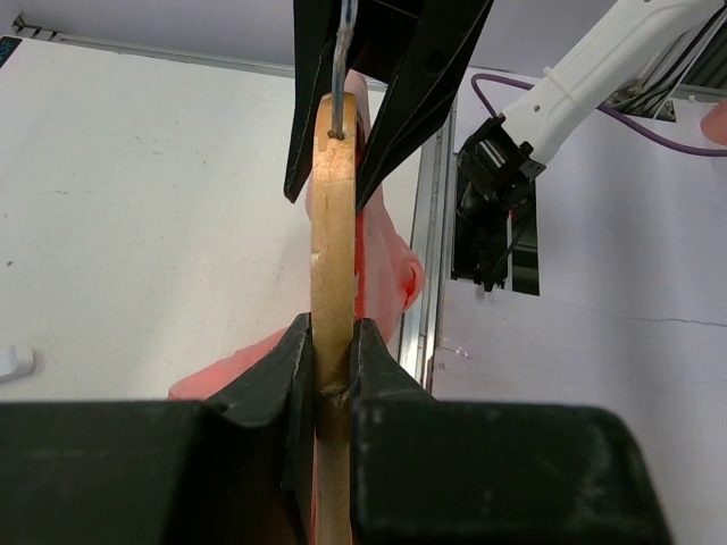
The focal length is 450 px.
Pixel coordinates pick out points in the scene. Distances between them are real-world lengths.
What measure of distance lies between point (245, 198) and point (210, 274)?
0.120 meters

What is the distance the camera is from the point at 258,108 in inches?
26.71

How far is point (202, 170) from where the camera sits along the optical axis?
62.0 cm

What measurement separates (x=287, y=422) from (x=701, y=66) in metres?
0.960

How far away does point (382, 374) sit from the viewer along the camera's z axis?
9.5cm

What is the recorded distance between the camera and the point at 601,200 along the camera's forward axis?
0.639 metres

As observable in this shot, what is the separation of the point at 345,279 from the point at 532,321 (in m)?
0.488

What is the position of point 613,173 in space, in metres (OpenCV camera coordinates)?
(0.387, -0.155, 0.661)

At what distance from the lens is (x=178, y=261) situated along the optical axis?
21.84 inches

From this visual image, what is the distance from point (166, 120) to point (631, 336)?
701mm

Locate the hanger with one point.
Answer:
(333, 227)

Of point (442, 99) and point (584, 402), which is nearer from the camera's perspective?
point (442, 99)

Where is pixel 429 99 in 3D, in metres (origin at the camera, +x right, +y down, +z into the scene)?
(0.034, -0.081, 0.204)

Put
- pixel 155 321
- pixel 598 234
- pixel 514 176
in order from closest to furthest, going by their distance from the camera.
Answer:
pixel 514 176
pixel 155 321
pixel 598 234

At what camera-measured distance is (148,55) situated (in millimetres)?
735

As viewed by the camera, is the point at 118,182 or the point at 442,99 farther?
the point at 118,182

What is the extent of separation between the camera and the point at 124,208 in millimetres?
585

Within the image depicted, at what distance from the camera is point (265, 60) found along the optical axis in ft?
2.507
